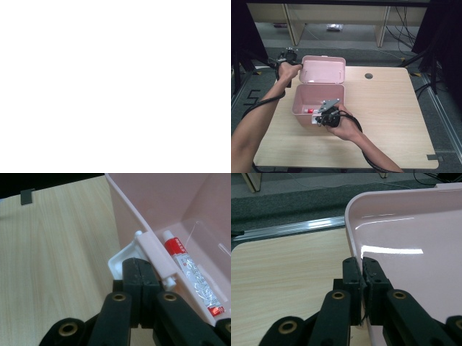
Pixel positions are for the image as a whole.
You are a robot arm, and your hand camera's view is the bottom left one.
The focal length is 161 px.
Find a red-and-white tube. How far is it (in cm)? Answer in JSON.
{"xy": [192, 273], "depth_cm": 20.1}
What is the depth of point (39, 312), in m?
0.197
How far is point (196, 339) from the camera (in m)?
0.049
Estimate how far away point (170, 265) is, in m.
0.084
